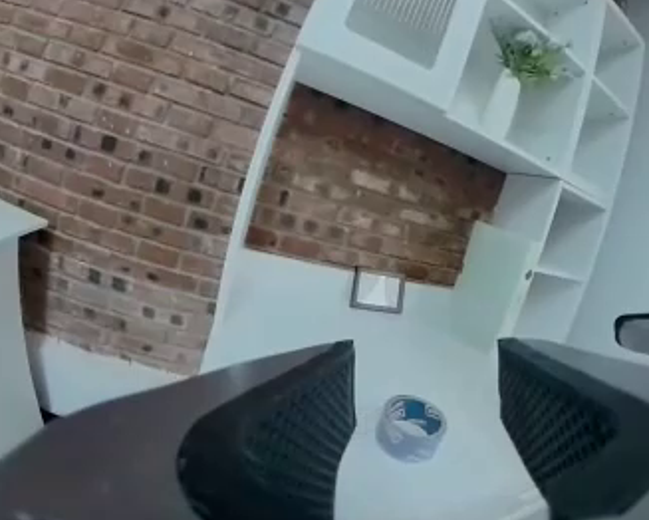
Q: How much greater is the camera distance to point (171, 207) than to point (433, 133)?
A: 11.7 cm.
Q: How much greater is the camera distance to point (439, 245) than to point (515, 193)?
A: 19.1 cm.
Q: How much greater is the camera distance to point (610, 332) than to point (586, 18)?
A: 41.0 cm.
